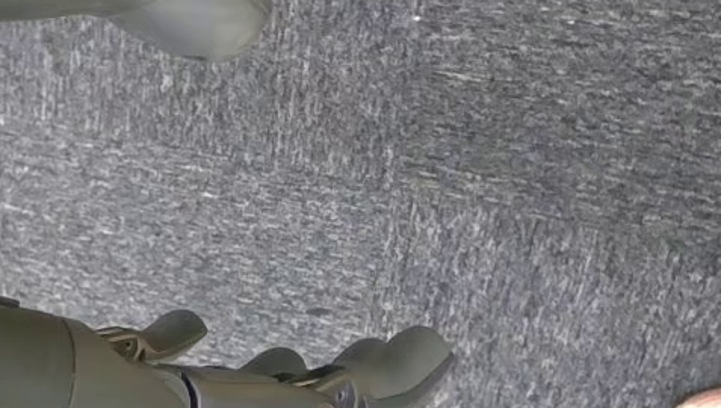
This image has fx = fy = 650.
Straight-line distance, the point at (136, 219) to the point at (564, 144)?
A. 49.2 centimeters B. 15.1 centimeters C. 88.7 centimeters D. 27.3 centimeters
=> A.
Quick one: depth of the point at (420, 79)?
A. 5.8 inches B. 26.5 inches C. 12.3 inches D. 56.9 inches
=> B.
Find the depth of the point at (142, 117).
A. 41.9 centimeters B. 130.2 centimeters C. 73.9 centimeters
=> C.
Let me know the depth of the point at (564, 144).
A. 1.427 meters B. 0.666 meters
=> B.
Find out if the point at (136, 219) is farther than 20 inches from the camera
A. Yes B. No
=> A.
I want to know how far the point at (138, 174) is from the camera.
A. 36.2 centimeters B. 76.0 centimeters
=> B.
